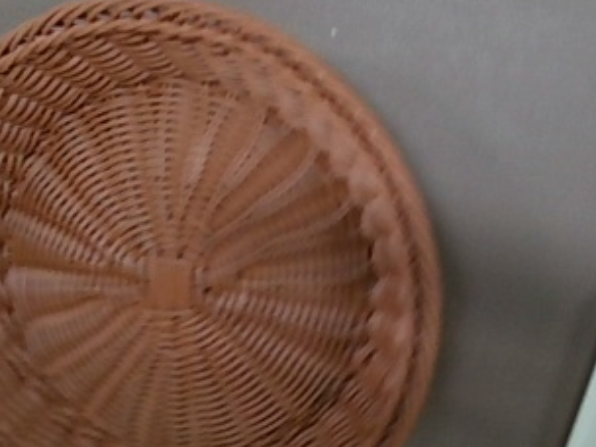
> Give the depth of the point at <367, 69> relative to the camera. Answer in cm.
40 cm
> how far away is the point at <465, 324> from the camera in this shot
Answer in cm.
41 cm
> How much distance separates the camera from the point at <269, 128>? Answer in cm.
40 cm
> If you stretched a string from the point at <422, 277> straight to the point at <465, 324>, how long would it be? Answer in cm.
7 cm
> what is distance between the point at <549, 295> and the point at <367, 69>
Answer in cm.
15 cm
